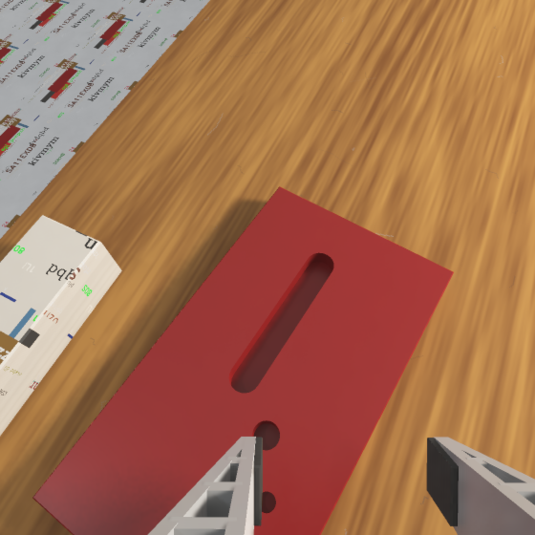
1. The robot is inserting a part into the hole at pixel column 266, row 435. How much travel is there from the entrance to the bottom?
0.007 m
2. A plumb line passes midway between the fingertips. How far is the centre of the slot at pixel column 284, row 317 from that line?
0.060 m
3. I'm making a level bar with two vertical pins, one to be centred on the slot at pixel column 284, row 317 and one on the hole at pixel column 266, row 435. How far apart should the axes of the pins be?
0.047 m
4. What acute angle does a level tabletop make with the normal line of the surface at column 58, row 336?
0°
